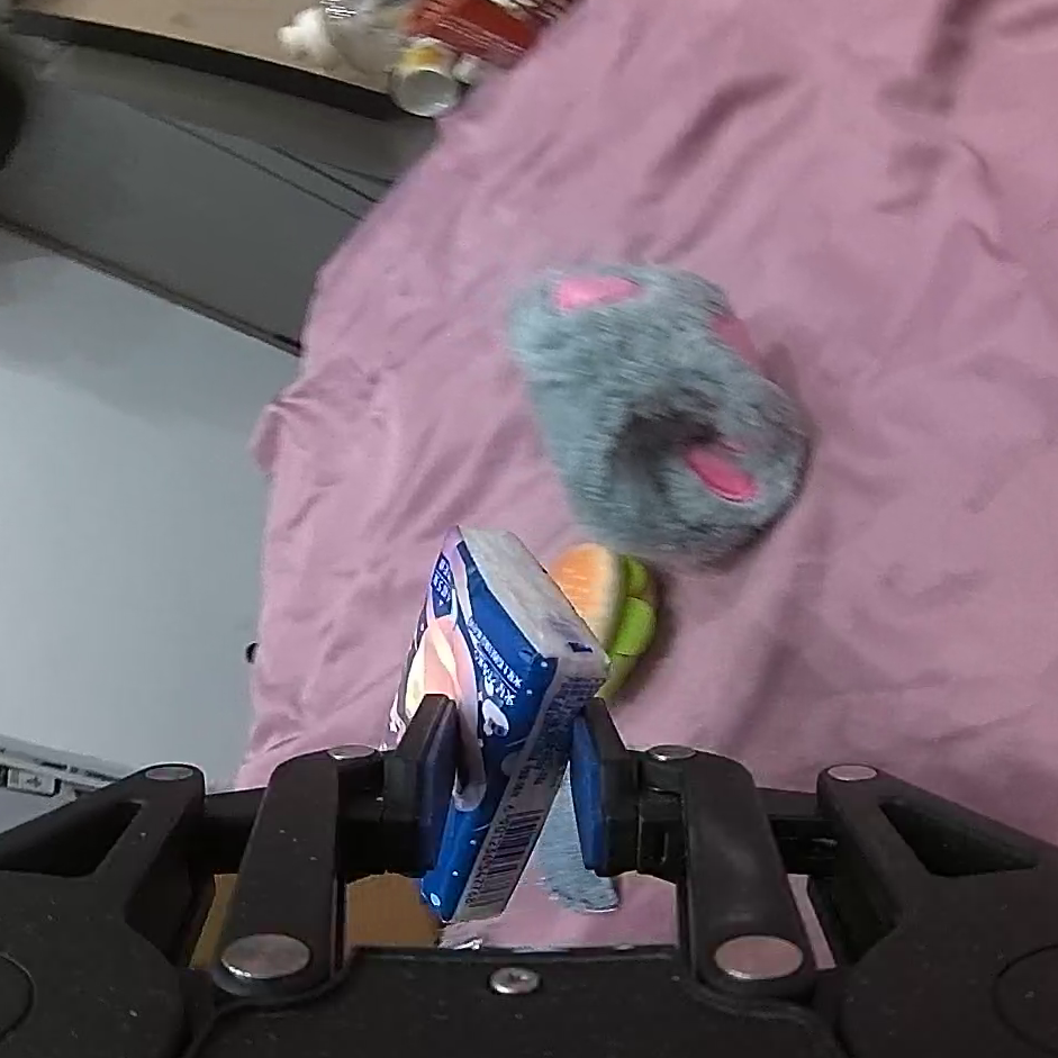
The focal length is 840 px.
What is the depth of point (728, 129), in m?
0.324
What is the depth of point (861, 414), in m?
0.234
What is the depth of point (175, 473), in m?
1.508
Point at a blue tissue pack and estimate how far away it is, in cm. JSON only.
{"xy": [500, 642], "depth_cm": 13.1}
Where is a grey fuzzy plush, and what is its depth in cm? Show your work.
Position in the image: (638, 378)
Edges: (549, 452), (749, 364)
Apparent size = sqrt((749 - 549)**2 + (452 - 364)**2) = 219 px
Actual size ~ 6.4 cm
Depth = focal length * actual size / apparent size = 840 * 6.4 / 219 = 24.5 cm
